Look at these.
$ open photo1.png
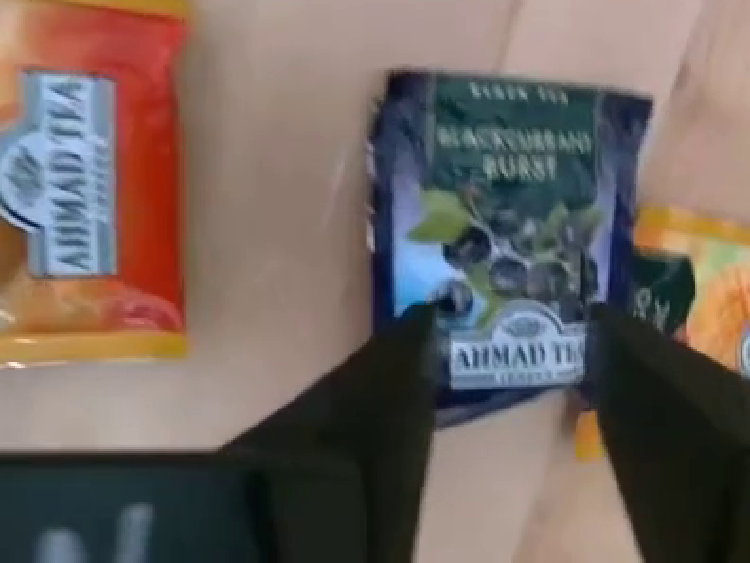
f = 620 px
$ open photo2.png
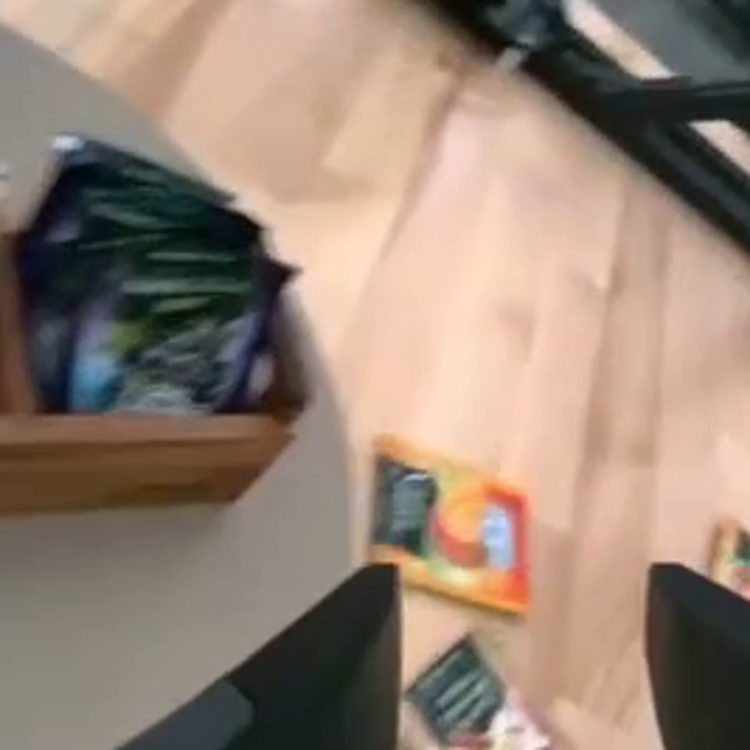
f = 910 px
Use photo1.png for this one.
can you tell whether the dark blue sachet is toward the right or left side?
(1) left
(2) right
(2)
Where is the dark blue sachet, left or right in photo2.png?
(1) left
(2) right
(1)
